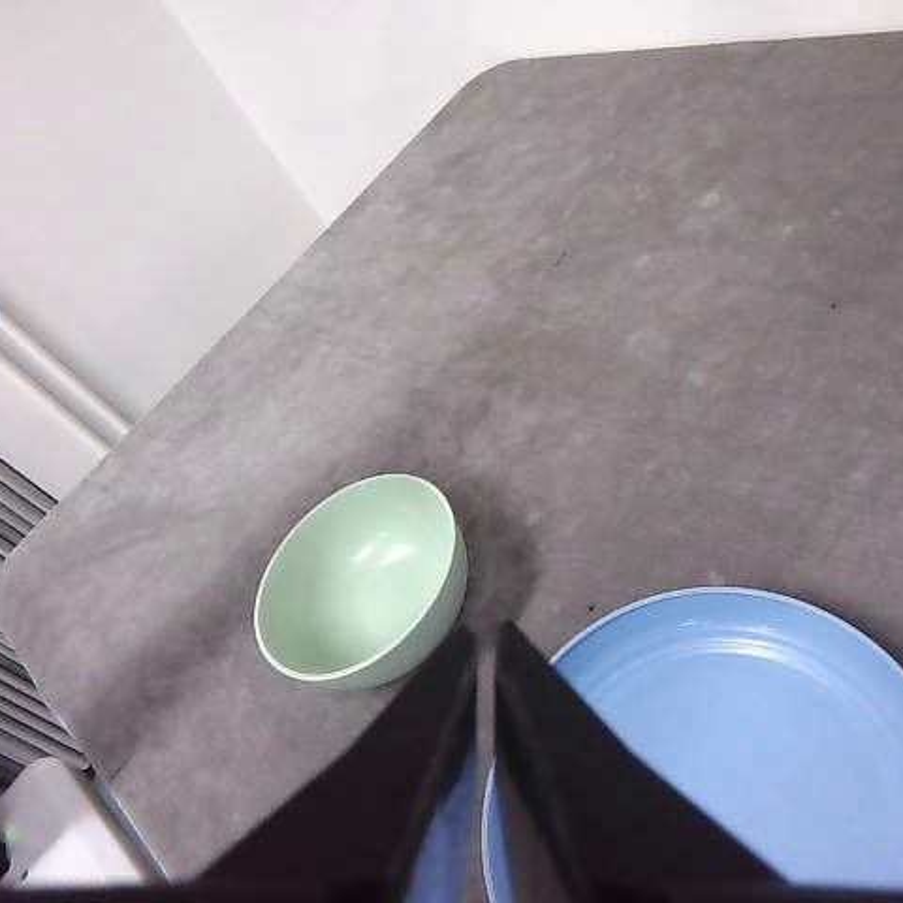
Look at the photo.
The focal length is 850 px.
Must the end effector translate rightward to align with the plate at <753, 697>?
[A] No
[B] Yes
B

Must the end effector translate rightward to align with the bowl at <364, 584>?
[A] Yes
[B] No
B

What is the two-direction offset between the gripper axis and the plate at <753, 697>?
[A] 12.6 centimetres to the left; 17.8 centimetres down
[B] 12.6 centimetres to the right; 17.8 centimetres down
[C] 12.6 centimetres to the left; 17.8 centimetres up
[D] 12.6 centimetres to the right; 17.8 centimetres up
B

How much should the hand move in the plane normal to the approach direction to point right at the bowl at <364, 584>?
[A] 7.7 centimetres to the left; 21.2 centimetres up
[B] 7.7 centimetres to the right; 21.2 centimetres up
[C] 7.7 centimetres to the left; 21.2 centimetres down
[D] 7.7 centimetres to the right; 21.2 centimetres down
C

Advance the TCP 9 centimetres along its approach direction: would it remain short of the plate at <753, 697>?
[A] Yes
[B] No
A

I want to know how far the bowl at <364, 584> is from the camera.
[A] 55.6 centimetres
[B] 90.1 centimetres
A

